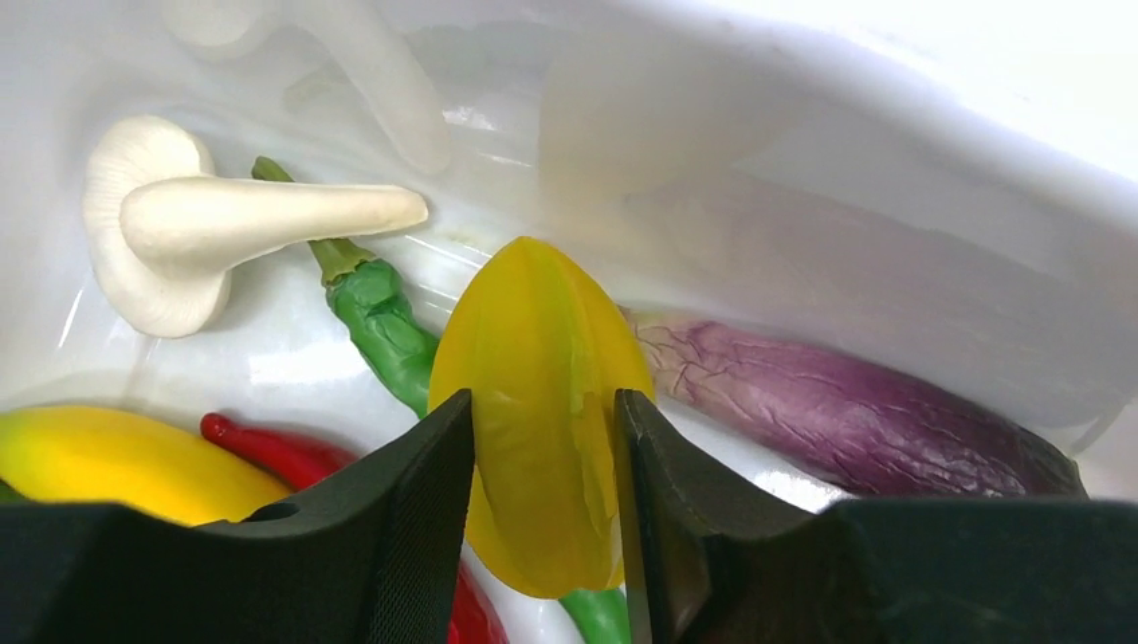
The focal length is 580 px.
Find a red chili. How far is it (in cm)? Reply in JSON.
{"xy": [298, 456], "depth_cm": 18.0}
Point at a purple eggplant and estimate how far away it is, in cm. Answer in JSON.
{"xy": [863, 425], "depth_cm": 16.9}
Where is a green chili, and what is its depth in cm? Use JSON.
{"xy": [396, 345], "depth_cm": 17.8}
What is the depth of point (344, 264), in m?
0.17
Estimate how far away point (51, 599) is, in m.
0.03
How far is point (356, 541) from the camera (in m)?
0.06
